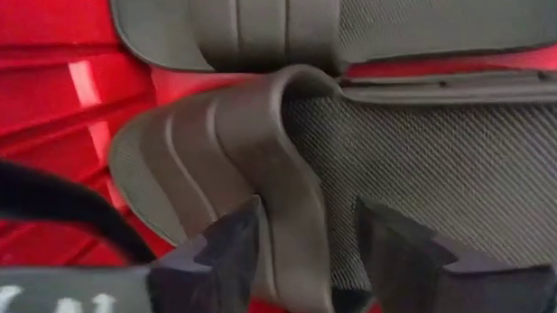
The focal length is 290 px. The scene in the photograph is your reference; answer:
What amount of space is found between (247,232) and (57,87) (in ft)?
0.406

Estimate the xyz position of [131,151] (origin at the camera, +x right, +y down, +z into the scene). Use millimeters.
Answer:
(-83, -3, 165)

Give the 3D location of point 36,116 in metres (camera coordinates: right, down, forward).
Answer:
(-0.106, -0.017, 0.128)

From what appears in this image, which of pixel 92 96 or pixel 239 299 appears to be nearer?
pixel 239 299

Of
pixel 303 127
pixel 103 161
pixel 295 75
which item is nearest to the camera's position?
pixel 295 75

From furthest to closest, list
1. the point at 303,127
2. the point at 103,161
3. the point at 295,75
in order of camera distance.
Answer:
1. the point at 103,161
2. the point at 303,127
3. the point at 295,75

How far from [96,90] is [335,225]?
0.146 m

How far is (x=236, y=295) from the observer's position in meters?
0.070

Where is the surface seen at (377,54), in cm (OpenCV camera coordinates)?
(5.5, -5.6, 16.0)

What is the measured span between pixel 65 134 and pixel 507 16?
0.228 m

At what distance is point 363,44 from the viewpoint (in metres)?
0.158

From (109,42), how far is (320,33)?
4.67 inches

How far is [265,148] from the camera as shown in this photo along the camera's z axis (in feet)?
0.347

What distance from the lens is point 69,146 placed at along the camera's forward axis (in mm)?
144

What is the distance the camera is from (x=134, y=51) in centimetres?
16.6

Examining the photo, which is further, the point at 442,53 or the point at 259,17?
the point at 442,53

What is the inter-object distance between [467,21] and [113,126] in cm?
20.2

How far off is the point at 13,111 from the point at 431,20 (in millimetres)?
198

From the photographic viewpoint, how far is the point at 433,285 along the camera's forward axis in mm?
59

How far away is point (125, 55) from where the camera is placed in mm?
175

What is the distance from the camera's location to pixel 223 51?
14.8cm

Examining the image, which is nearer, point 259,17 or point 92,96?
point 259,17

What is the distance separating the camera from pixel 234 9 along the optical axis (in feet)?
0.434
